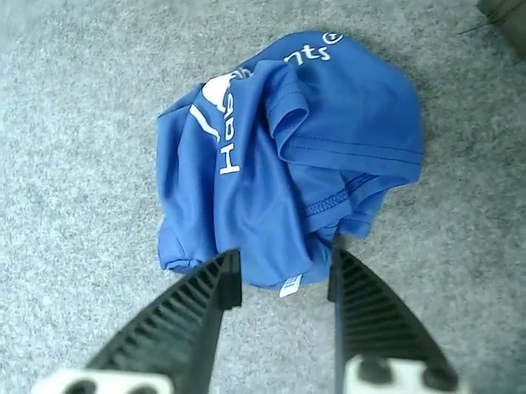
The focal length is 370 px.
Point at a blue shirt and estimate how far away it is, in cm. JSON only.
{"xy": [287, 165], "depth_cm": 23.2}
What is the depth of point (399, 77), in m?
0.221
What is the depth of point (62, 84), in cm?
32.9
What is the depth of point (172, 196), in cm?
26.6
